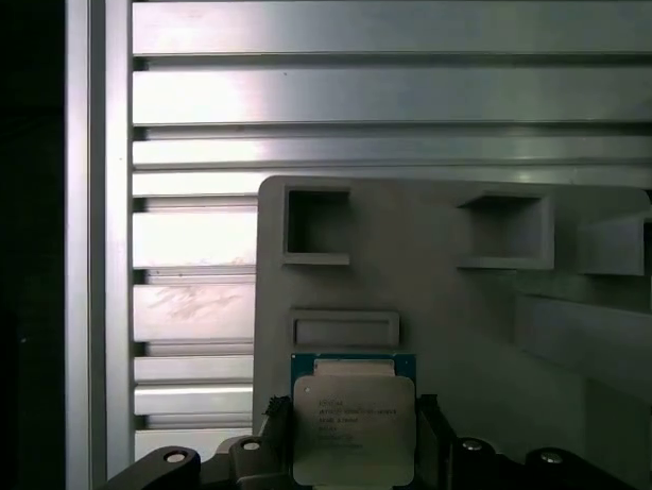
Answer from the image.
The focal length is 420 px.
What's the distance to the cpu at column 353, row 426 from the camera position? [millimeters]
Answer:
145 mm.
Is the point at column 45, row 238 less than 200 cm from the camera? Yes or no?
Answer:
Yes.
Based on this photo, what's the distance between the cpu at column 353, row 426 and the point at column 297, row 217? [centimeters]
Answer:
11.0 cm.
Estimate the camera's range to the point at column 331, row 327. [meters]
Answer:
0.214 m.
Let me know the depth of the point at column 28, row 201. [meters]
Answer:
1.045 m.
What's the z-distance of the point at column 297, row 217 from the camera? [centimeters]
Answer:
22.0 cm.
